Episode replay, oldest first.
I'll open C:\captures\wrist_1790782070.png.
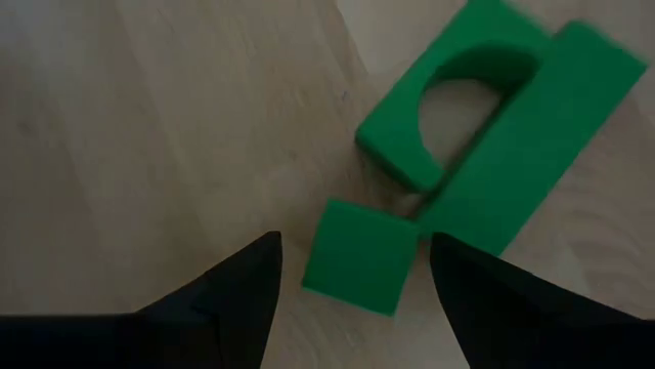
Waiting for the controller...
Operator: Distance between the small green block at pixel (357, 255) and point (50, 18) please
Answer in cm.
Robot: 17.0
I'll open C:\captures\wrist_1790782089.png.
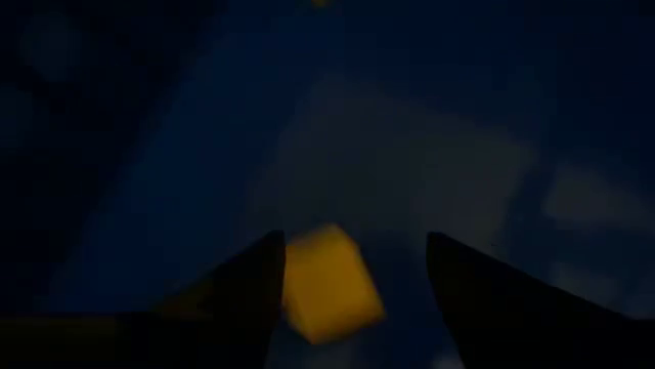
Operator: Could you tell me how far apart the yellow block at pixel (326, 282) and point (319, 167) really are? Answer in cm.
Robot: 5.8
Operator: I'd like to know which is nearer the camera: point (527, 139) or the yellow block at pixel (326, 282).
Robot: yellow block at pixel (326, 282)
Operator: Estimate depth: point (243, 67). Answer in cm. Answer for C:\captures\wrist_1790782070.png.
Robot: 13.7
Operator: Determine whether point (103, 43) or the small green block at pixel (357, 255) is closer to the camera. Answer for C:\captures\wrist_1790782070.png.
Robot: small green block at pixel (357, 255)
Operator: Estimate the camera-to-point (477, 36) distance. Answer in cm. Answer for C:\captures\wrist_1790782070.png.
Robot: 10.2
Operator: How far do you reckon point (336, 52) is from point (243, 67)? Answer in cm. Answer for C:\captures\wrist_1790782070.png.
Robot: 3.9
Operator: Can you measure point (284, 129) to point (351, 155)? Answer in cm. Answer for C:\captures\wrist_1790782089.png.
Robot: 3.6
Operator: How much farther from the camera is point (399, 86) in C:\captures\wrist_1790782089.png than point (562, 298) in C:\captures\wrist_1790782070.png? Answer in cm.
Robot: 9.8
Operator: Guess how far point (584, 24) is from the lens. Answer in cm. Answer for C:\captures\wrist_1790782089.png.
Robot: 15.3
